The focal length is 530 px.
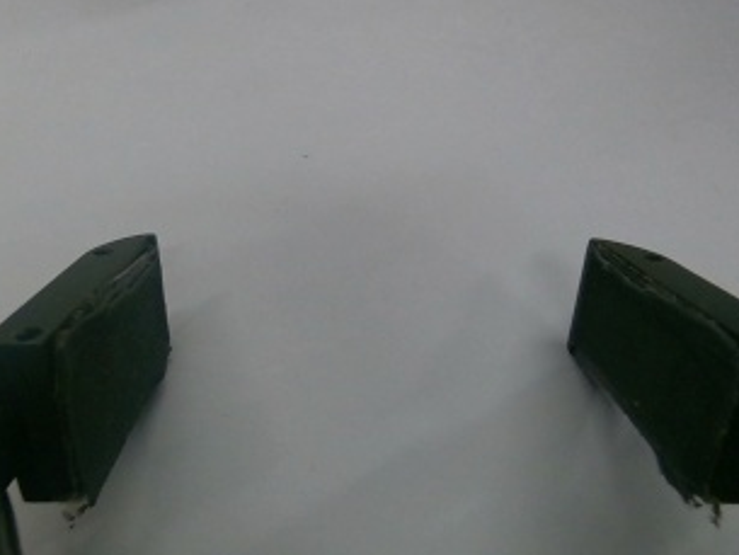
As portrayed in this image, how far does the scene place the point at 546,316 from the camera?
0.372ft

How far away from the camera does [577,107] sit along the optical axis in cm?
15.3

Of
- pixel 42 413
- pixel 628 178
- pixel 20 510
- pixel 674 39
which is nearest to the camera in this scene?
pixel 42 413

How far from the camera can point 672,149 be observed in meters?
0.15

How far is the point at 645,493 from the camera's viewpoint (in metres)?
0.10

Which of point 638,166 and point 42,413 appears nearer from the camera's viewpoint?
point 42,413

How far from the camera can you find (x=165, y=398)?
9.7cm

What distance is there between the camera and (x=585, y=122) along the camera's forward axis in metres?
0.15

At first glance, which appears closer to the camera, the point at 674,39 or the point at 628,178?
the point at 628,178

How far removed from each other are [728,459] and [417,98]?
0.12 meters

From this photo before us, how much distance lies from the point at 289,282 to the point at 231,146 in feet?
0.15

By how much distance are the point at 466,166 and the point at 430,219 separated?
21 millimetres

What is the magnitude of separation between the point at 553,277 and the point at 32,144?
0.439 ft

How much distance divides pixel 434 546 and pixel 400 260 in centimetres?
5.8

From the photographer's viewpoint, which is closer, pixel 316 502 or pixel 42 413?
pixel 42 413

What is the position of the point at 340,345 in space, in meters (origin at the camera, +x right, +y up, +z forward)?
(-0.006, -0.014, 0.106)

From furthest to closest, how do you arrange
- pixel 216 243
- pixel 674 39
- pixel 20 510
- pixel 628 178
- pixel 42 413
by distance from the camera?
1. pixel 674 39
2. pixel 628 178
3. pixel 216 243
4. pixel 20 510
5. pixel 42 413

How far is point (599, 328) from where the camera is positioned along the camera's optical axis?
0.302ft

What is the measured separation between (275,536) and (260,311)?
43mm

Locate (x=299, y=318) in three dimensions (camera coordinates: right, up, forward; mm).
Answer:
(-15, -9, 108)

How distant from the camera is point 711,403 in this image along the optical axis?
69mm

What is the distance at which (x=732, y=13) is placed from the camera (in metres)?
0.19

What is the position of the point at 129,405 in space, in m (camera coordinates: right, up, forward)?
(-0.036, -0.019, 0.077)
